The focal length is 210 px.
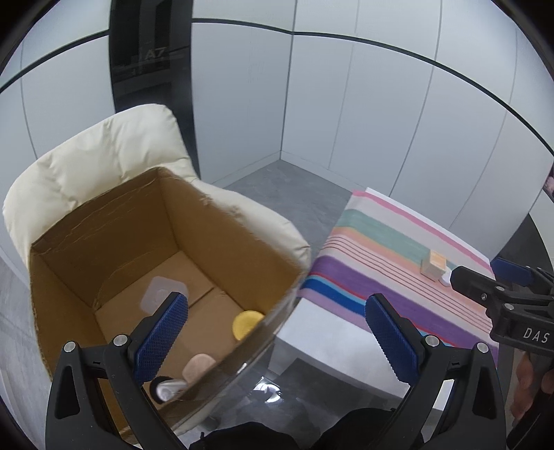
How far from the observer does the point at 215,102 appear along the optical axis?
0.92 meters

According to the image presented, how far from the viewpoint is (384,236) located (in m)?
0.48

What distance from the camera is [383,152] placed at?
3.623 ft

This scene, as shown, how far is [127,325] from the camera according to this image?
0.31 metres

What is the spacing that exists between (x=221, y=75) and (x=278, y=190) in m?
0.80

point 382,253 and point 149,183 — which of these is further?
point 382,253

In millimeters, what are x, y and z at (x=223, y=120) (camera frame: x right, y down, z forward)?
(-284, -625, 1034)

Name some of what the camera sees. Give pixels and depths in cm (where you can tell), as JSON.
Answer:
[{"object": "cardboard box", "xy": [103, 221], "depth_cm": 27.1}, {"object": "yellow disc", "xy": [247, 323]}]

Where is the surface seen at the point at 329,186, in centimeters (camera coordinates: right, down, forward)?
(38.3, -34.1, 145.5)

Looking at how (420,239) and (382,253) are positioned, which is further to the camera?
(420,239)

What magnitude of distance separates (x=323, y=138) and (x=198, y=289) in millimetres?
1294

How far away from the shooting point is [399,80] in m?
0.78

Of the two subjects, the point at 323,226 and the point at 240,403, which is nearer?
the point at 240,403

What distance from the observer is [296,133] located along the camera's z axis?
1437mm

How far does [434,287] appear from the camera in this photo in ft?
1.26

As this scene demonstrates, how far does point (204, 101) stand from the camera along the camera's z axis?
0.86m

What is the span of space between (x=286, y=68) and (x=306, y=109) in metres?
0.33
